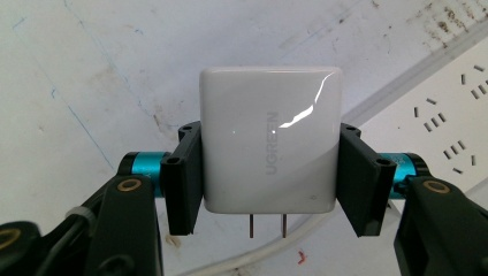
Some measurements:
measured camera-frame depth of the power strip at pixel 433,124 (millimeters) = 184
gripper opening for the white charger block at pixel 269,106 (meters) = 0.050
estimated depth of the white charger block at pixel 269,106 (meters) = 0.089
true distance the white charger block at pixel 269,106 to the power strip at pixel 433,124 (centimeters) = 16.2
